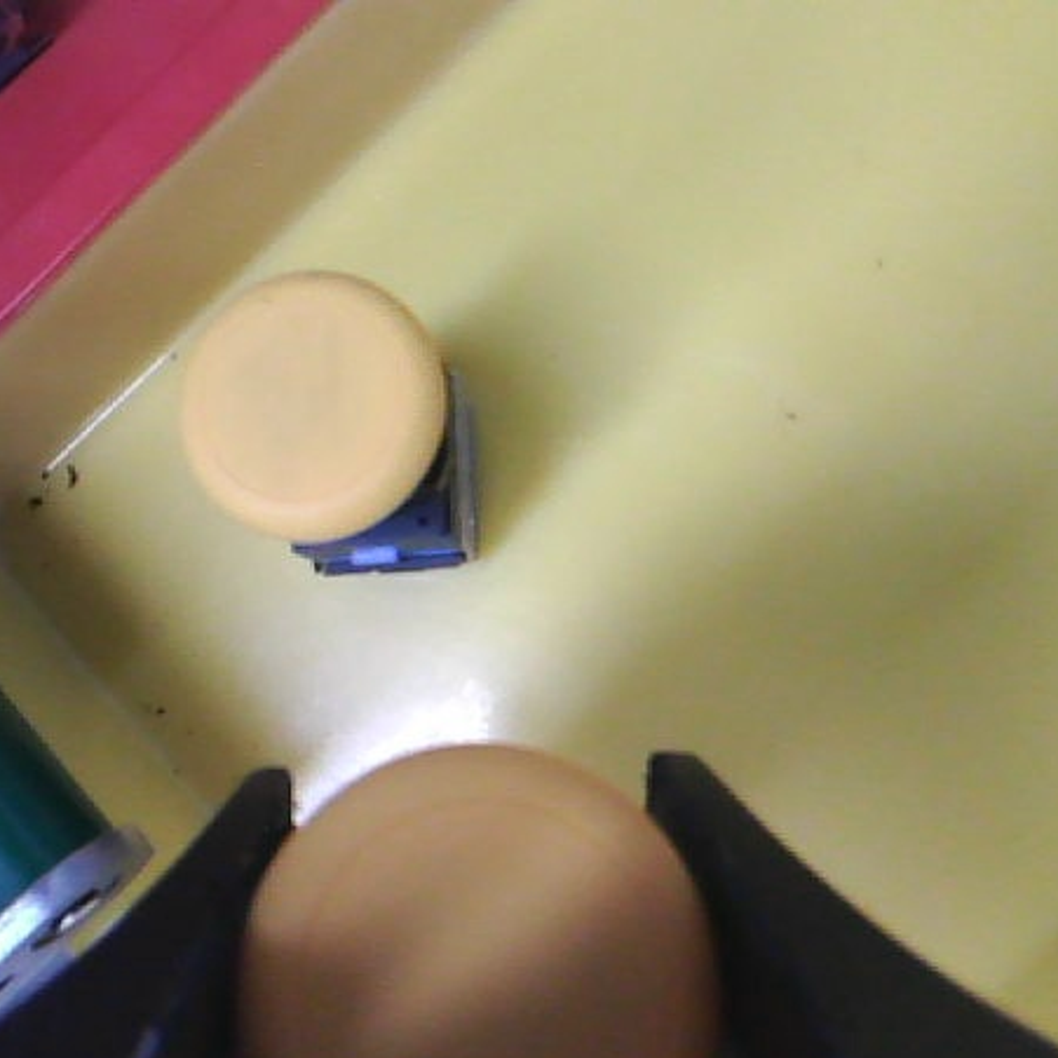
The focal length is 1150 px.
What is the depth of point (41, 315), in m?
0.221
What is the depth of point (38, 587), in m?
0.236
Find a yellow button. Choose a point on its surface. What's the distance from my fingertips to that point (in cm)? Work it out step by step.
Where the fingertips would meet: pixel (483, 850), depth ≈ 11.7 cm
Yellow button: pixel (315, 388), depth ≈ 15.6 cm
Forward = object depth − fingertip depth = 15.6 − 11.7 = 3.9 cm
Right of the fingertips ≈ -2.3 cm
Down from the fingertips ≈ -5.2 cm
Total distance = √(forward² + right² + down²) = √(3.9² + (-2.3)² + (-5.2)²) = 6.9 cm
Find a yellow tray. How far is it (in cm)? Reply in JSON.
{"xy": [822, 303], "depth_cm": 22.2}
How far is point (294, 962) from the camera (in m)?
0.087
